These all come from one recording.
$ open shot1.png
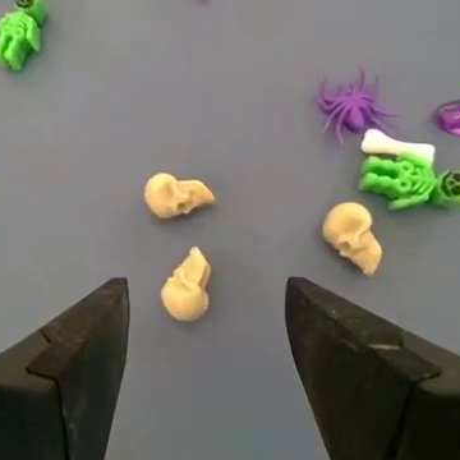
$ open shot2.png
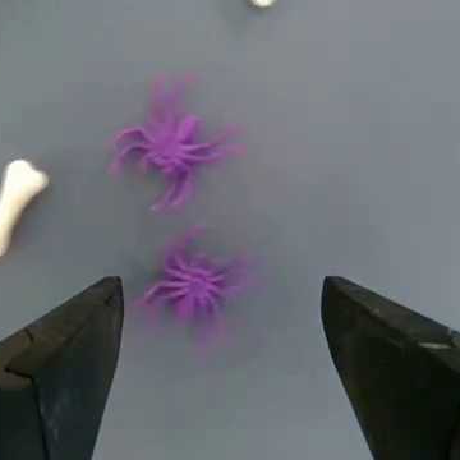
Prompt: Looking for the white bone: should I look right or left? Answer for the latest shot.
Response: left

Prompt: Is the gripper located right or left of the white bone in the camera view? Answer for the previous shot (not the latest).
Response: left

